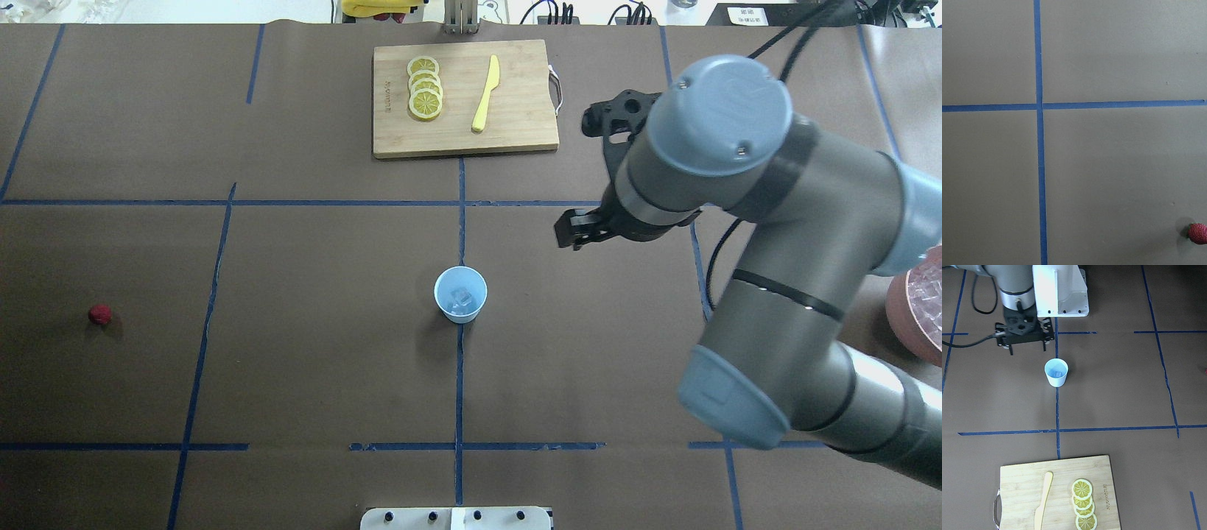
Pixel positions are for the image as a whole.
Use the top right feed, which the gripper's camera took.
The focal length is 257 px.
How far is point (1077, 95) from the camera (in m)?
0.404
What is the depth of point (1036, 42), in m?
0.405
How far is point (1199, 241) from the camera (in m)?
0.375
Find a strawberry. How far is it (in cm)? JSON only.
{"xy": [1200, 233], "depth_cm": 37.5}
